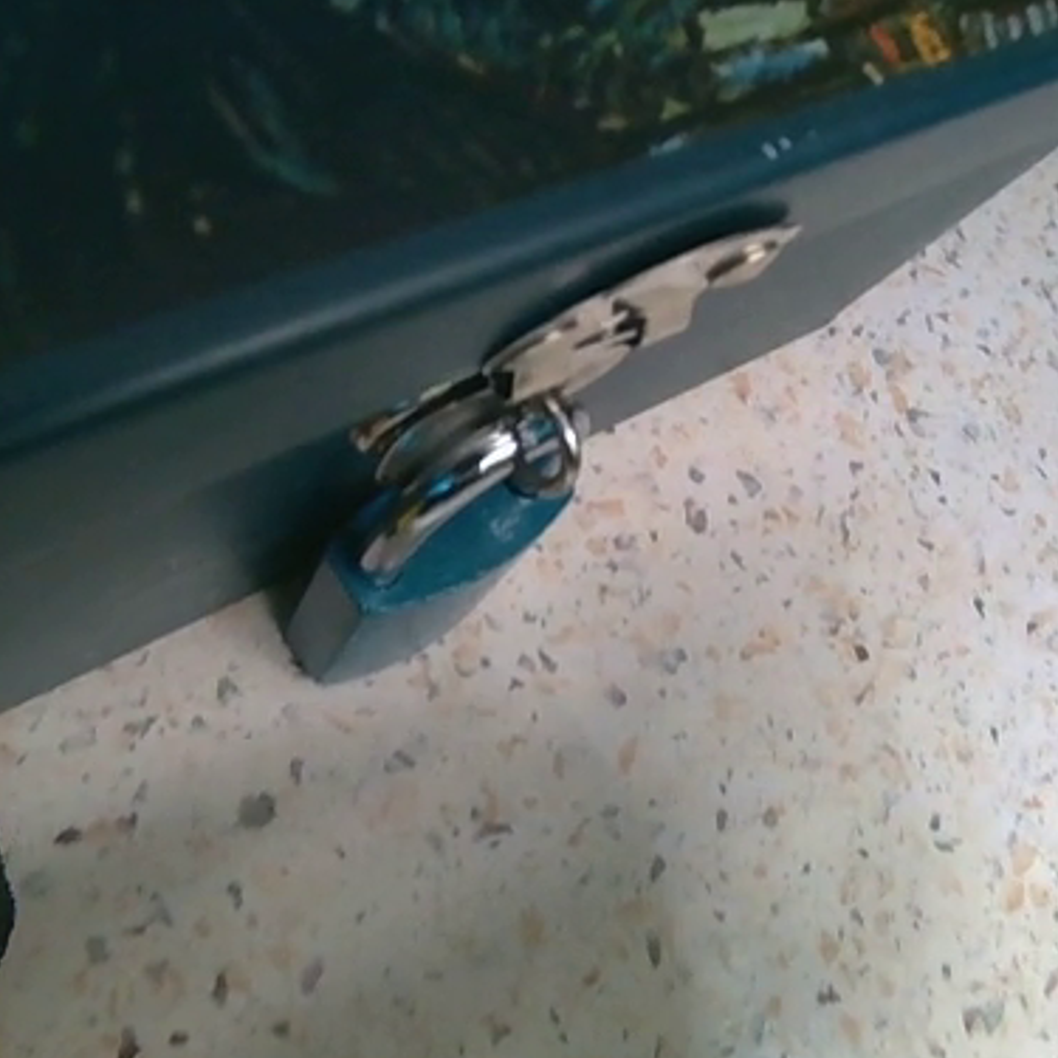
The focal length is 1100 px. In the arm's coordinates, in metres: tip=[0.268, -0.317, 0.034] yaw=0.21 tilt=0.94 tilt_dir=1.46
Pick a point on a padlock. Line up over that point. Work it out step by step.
Padlock: at (441, 557)
Spot straight below the gripper: (453, 880)
Offset right in the picture ≈ -0.011 m
Offset up in the picture ≈ 0.025 m
Picture right, in the arm's axes = (cos(yaw), sin(yaw)) = (cos(0.21), sin(0.21)) = (0.978, 0.208)
Picture up, in the arm's axes = (-sin(yaw), cos(yaw)) = (-0.208, 0.978)
Move = offset right × picture right + offset up × picture up = -0.011 × (0.978, 0.208) + 0.025 × (-0.208, 0.978) = (-0.016, 0.022) m
New position = tip + move = (0.268, -0.317) + (-0.016, 0.022) = (0.252, -0.295) m
Length of the move = √((-0.016)² + 0.022²) = 0.027 m
Already lined up (within 0.02 m)? 0.027 ≥ 0.02, so no
